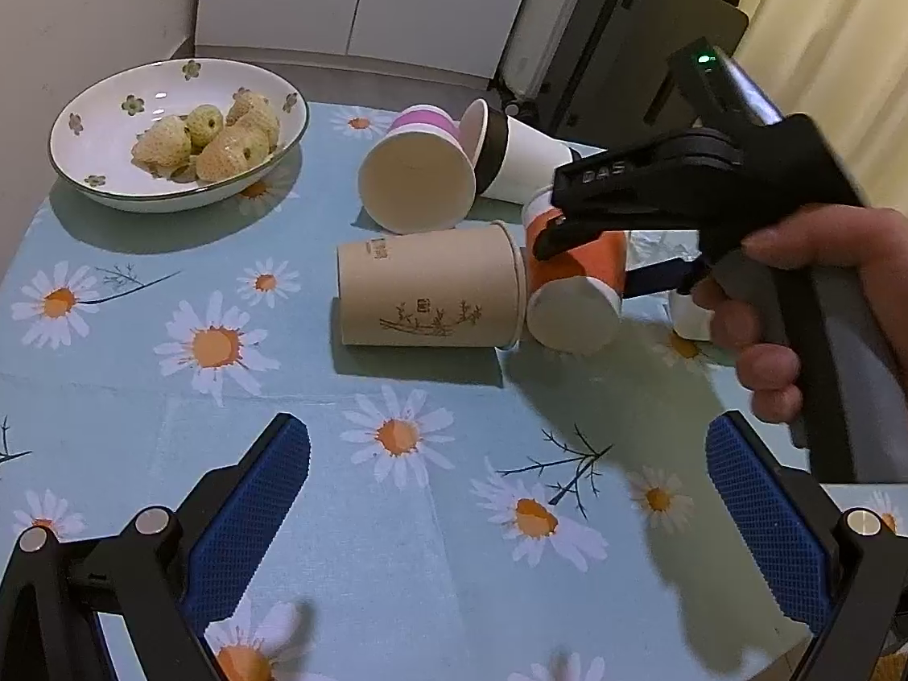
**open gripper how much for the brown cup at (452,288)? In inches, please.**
Around 2.2 inches

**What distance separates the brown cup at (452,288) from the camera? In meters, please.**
Around 0.232 meters

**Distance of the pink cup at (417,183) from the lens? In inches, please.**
Around 12.0 inches

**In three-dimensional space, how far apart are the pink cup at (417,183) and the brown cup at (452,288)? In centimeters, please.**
Around 10.3 centimeters

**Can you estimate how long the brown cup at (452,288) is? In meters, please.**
Around 0.088 meters

